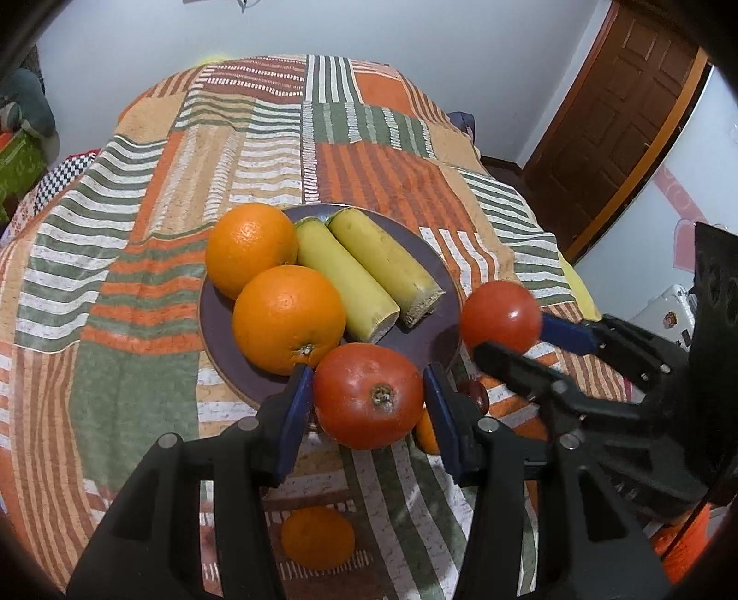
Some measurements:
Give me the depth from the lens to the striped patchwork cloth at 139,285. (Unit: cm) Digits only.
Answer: 17.5
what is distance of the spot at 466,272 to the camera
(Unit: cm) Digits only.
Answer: 25.4
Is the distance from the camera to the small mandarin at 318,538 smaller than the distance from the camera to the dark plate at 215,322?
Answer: yes
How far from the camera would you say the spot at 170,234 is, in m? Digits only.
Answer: 0.208
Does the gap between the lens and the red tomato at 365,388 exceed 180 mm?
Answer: no
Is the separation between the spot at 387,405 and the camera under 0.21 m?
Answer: yes
